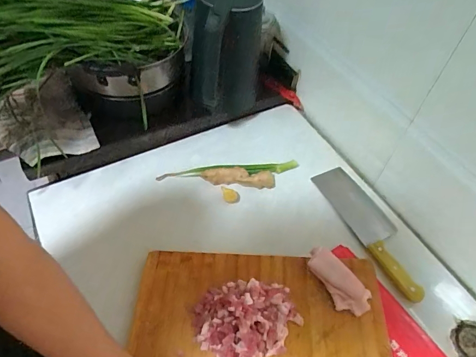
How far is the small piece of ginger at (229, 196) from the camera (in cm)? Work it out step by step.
Opposite edges: (222, 195), (240, 195)
Actual size ≈ 3.4 cm
Size in pixels = 240 - 222 = 18 px
Focal length ≈ 360 px
Depth = focal length · actual size / size in pixels = 360 · 3.4 / 18 = 68.0 cm
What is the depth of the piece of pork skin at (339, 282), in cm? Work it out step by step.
Opposite edges: (310, 251), (365, 312)
Actual size ≈ 12.3 cm
Size in pixels = √((365 - 310)² + (312 - 251)²) = 82 px
Depth = focal length · actual size / size in pixels = 360 · 12.3 / 82 = 54.0 cm
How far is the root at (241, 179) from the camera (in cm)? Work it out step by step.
Opposite edges: (199, 173), (275, 179)
Actual size ≈ 14.9 cm
Size in pixels = √((275 - 199)² + (179 - 173)²) = 76 px
Depth = focal length · actual size / size in pixels = 360 · 14.9 / 76 = 70.6 cm
